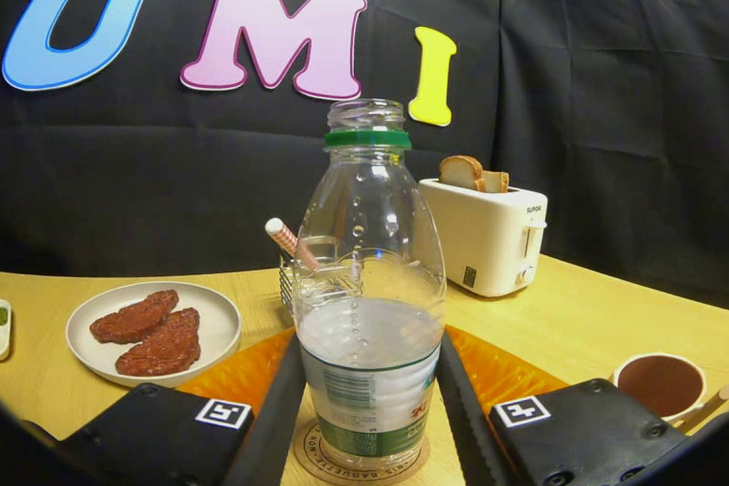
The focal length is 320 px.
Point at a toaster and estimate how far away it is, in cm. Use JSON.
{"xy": [490, 223], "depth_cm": 39.1}
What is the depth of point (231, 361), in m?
0.100
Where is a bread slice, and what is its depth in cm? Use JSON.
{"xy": [460, 167], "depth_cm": 46.2}
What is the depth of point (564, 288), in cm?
43.6
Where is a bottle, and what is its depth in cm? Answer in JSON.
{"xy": [370, 269], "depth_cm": 10.1}
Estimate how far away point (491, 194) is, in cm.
40.3
